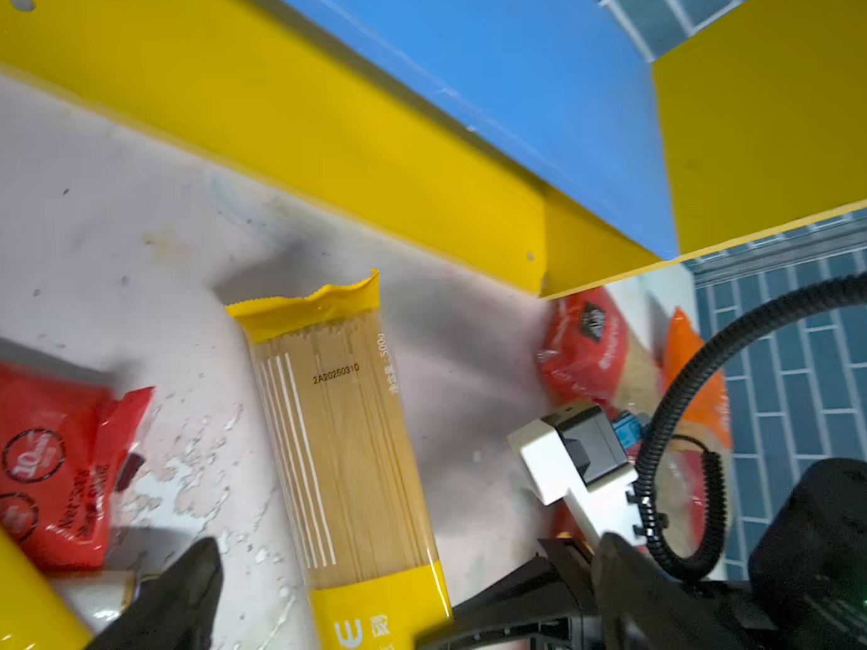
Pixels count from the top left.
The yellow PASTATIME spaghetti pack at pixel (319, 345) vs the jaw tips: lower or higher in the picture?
The yellow PASTATIME spaghetti pack at pixel (319, 345) is higher in the picture.
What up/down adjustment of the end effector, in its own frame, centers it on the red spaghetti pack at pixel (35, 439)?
For the arm to point straight at the red spaghetti pack at pixel (35, 439), its up/down shift in the tool frame is 4.1 cm down.
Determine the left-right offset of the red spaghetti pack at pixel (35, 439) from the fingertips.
It's 15.8 cm left.
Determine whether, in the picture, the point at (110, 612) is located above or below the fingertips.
The point at (110, 612) appears below the fingertips in the picture.
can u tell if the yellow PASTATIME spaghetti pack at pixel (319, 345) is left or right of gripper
From what I can see, left.
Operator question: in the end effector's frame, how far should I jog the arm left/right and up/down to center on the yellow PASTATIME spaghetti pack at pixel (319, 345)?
The sideways and vertical offset from the gripper's axis to the yellow PASTATIME spaghetti pack at pixel (319, 345) is 4.3 cm left and 2.8 cm down.
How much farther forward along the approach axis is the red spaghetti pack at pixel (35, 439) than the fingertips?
8.0 cm from the fingertips.
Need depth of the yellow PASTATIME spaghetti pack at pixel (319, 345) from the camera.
The yellow PASTATIME spaghetti pack at pixel (319, 345) sits about 22.1 cm away.
